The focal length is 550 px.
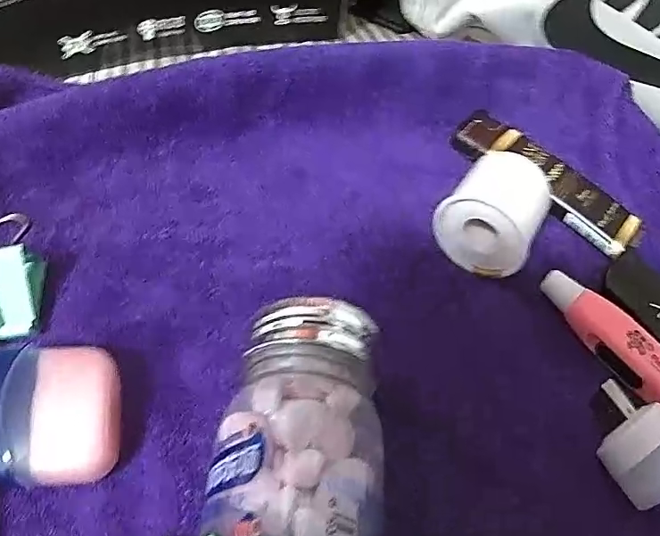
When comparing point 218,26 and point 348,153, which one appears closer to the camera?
point 348,153

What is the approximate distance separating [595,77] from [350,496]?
7.94 inches

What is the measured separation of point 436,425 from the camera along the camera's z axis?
137mm

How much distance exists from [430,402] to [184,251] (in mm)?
86

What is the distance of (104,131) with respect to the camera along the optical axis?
176mm

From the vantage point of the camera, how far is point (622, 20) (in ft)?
0.650

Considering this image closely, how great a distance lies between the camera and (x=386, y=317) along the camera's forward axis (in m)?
0.156

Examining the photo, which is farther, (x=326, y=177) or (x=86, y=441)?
(x=326, y=177)

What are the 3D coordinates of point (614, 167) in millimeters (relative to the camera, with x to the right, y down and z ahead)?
(112, -47, 199)

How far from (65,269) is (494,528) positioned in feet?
0.479

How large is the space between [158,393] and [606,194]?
0.170 metres

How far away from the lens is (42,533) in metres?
0.109

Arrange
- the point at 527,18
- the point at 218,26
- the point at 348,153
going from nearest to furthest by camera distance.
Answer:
the point at 348,153
the point at 527,18
the point at 218,26

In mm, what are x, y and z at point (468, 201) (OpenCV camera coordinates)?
(40, -21, 157)

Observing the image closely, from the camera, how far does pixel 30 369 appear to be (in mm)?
117

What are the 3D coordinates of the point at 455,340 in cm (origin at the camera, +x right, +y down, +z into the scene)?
(3.6, 2.0, 15.4)

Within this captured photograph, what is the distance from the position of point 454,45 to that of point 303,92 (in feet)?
0.209

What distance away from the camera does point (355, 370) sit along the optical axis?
11.5 cm

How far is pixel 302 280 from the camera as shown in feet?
0.533

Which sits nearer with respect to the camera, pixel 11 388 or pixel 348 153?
pixel 11 388

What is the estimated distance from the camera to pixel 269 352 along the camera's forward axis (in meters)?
0.115

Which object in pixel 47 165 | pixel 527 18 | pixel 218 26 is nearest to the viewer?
pixel 47 165

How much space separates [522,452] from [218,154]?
140 mm
